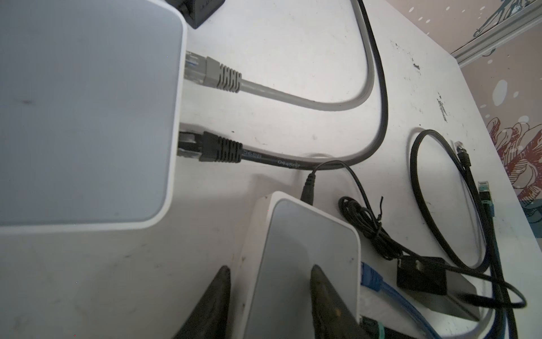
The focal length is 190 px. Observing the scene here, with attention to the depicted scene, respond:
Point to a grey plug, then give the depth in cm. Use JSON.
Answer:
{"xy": [216, 75], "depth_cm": 11.0}

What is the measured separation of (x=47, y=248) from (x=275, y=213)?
3.60 inches

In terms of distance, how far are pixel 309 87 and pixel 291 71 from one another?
0.072ft

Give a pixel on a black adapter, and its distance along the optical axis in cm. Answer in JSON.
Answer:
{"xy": [419, 275], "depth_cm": 14.8}

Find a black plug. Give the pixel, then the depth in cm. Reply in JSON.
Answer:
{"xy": [218, 146], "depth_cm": 10.0}

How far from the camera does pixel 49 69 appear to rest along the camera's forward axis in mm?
67

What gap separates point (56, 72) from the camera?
0.223 ft

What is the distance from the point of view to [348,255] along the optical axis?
0.11 meters

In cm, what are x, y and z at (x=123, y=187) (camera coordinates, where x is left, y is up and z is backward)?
(5.4, -0.8, -7.0)

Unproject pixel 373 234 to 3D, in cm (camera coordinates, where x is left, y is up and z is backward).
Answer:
(-8.0, -4.9, -14.5)

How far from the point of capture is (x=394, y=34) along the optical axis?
1.152 feet

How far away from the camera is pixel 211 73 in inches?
4.30

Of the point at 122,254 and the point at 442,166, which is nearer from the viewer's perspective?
the point at 122,254

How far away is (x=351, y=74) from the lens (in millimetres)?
225

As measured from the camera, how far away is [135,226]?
0.229 ft

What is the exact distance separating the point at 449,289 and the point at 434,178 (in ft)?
0.56

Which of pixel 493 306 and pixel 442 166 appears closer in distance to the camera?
pixel 493 306

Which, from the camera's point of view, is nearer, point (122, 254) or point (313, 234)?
point (122, 254)

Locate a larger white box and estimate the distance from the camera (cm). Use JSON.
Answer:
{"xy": [87, 111], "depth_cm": 7.0}

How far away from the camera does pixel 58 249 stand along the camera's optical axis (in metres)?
0.07

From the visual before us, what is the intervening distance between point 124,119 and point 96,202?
3.1 cm
